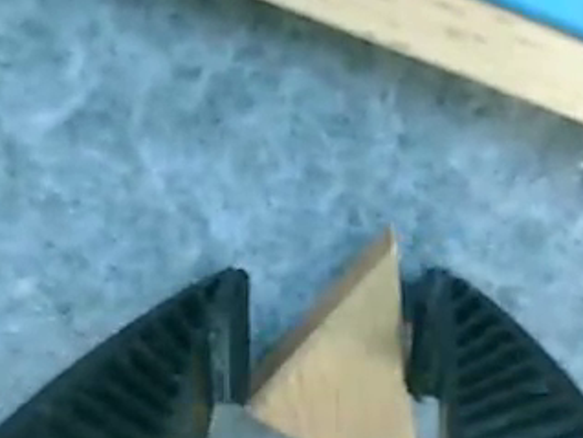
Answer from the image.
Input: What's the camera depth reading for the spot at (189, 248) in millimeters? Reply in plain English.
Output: Close to 119 mm.
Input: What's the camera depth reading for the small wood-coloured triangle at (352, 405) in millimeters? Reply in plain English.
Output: Close to 118 mm.
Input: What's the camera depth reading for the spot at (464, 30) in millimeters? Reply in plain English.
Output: Close to 95 mm.
